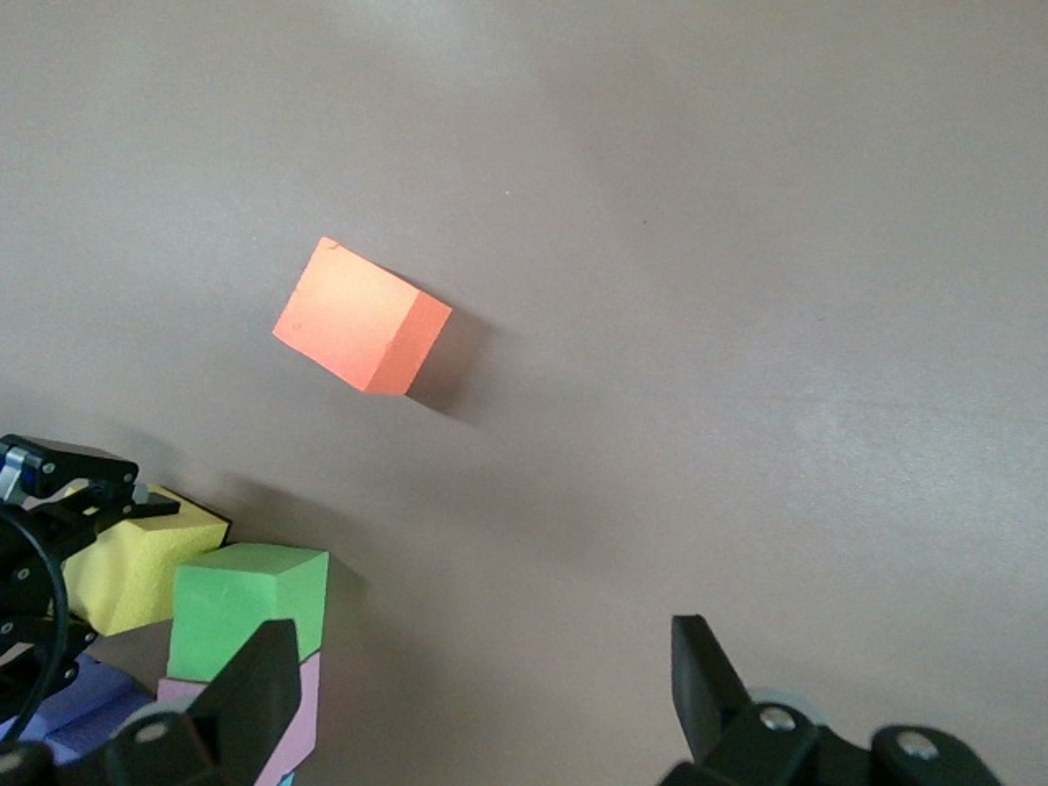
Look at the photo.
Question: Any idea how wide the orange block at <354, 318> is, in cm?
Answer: roughly 7.7 centimeters

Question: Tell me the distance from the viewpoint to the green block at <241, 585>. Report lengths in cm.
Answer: roughly 32.8 centimeters

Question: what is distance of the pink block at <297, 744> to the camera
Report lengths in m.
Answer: roughly 0.356 meters

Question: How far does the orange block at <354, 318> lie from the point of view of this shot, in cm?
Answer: roughly 32.0 centimeters

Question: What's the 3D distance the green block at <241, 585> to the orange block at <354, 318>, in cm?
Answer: roughly 15.1 centimeters

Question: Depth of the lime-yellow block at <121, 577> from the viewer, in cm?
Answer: roughly 31.9 centimeters

